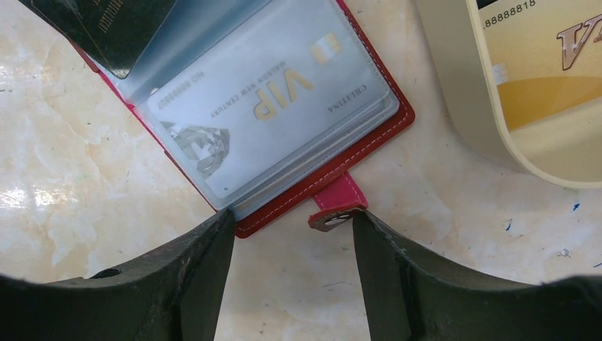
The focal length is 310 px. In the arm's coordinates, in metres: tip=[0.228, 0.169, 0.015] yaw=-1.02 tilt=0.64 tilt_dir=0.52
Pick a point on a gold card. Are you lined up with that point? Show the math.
Gold card: at (542, 32)
Spot straight below the gripper: (293, 211)
Error right in the image ≈ 0.096 m
Error up in the image ≈ 0.080 m
Image right, in the arm's axes = (cos(yaw), sin(yaw)) = (cos(-1.02), sin(-1.02)) = (0.523, -0.852)
Image up, in the arm's axes = (-sin(yaw), cos(yaw)) = (0.852, 0.523)
Move = error right × image right + error up × image up = 0.096 × (0.523, -0.852) + 0.080 × (0.852, 0.523) = (0.118, -0.040) m
Target = tip + move = (0.228, 0.169) + (0.118, -0.040) = (0.346, 0.129) m
Length of the move = √(0.118² + (-0.040)²) = 0.125 m
Lined up (within 0.02 m)? 0.125 ≥ 0.02, so no
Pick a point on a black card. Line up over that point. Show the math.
Black card: at (111, 26)
Spot straight below the gripper: (293, 211)
Error right in the image ≈ -0.066 m
Error up in the image ≈ 0.079 m
Image right, in the arm's axes = (cos(yaw), sin(yaw)) = (cos(-1.02), sin(-1.02)) = (0.523, -0.852)
Image up, in the arm's axes = (-sin(yaw), cos(yaw)) = (0.852, 0.523)
Move = error right × image right + error up × image up = -0.066 × (0.523, -0.852) + 0.079 × (0.852, 0.523) = (0.033, 0.098) m
Target = tip + move = (0.228, 0.169) + (0.033, 0.098) = (0.261, 0.267) m
Length of the move = √(0.033² + 0.098²) = 0.103 m
Lined up before the move (within 0.02 m)? 0.103 ≥ 0.02, so no
